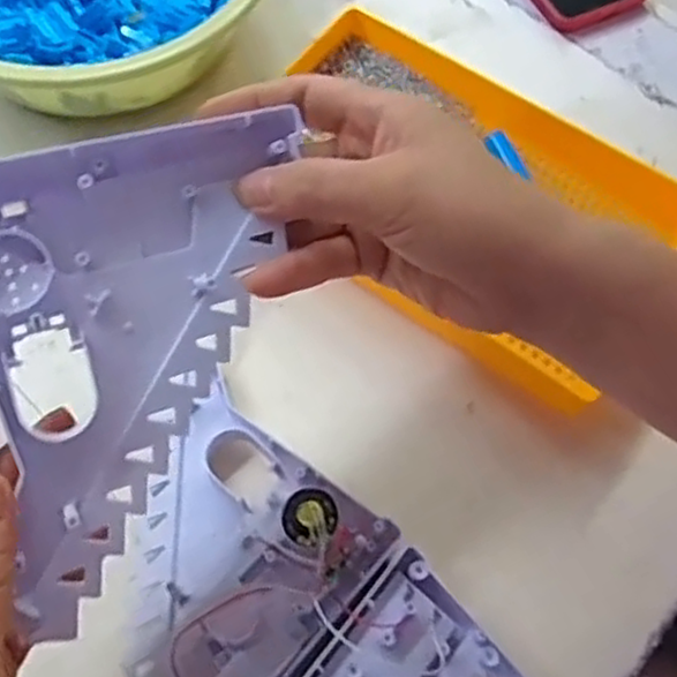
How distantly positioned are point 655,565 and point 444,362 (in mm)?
135

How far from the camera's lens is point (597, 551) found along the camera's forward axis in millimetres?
409

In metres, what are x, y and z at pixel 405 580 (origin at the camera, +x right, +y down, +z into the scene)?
(0.029, 0.105, 0.380)

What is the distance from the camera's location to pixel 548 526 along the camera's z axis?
0.42 meters

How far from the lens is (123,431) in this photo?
295 millimetres

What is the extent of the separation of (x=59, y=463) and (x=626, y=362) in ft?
0.71

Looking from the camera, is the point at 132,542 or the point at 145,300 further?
the point at 132,542

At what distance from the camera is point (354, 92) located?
0.31 meters

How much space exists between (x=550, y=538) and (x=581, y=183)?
20.2cm

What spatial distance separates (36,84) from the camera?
43.7cm

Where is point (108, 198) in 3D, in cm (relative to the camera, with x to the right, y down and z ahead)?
(-8.5, -5.2, 29.3)

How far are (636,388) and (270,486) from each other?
0.574ft

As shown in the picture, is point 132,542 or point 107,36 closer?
point 132,542

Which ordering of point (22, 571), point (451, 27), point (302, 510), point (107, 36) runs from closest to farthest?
point (22, 571) < point (302, 510) < point (107, 36) < point (451, 27)

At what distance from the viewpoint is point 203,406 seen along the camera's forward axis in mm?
421

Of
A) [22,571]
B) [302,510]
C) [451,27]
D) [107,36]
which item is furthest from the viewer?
[451,27]

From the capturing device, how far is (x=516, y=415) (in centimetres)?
42.7

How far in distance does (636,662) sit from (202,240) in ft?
0.90

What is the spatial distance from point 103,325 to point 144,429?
40mm

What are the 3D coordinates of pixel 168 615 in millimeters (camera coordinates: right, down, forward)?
(-75, 119, 377)

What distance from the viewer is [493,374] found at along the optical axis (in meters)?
0.43

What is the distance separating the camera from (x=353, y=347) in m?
0.44

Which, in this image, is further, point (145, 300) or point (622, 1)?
point (622, 1)
